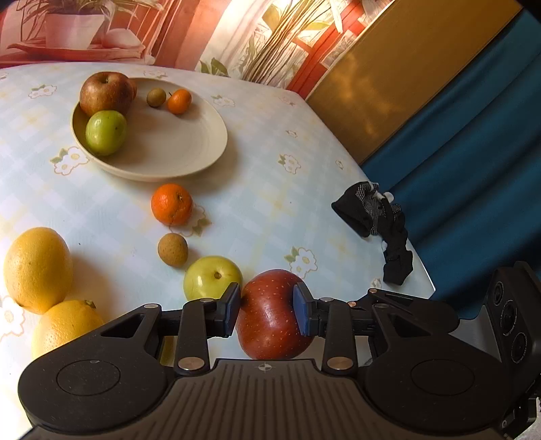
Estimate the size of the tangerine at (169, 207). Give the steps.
Physical size ≈ 3.7 cm
Edges: (162, 223), (181, 186)
Size in the image = √((181 − 162)² + (223 − 186)²) = 42 px
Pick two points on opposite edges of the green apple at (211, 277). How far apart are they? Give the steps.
Physical size ≈ 4.4 cm
Edges: (184, 279), (241, 275)
Size in the image = √((241 − 184)² + (279 − 275)²) = 57 px
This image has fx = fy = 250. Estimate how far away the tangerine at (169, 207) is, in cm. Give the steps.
Distance = focal length × physical size / size in the image = 250 × 3.7 / 42 = 22.0 cm
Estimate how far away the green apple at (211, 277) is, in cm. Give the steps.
Distance = focal length × physical size / size in the image = 250 × 4.4 / 57 = 19.3 cm
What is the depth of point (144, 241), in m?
0.21
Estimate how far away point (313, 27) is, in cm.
50.2
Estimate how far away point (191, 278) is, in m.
0.18
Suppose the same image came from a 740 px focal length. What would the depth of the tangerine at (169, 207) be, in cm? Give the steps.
Distance = focal length × physical size / size in the image = 740 × 3.7 / 42 = 65.2 cm
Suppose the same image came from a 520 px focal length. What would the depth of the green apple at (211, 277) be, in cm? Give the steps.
Distance = focal length × physical size / size in the image = 520 × 4.4 / 57 = 40.1 cm
